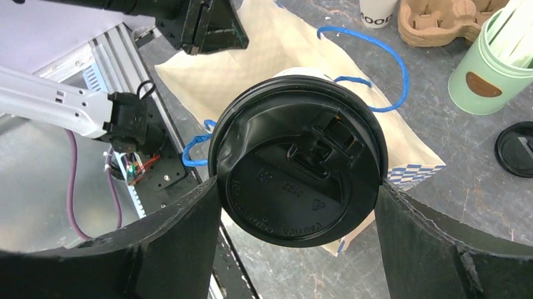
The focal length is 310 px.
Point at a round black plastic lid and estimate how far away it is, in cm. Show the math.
Position in the image: (529, 148)
Edge pixels: (529, 121), (529, 177)
Apparent size = 177 - 121 = 56 px
Actual size ≈ 9.2 cm
Depth = focal length * actual size / apparent size = 310 * 9.2 / 56 = 50.9 cm
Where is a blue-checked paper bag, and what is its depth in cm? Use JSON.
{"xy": [251, 65], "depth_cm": 38.6}
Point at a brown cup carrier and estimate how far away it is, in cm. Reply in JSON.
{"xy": [443, 15], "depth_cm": 56.0}
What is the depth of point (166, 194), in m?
0.579
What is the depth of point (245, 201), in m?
0.142
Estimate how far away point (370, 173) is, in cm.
13.9
